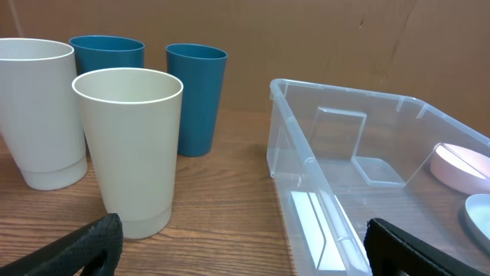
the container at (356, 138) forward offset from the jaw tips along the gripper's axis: 34.1 centimeters
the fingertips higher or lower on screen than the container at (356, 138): lower
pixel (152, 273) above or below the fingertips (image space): below
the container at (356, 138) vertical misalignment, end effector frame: down 12.8 centimeters
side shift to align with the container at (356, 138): right 20.3 centimeters
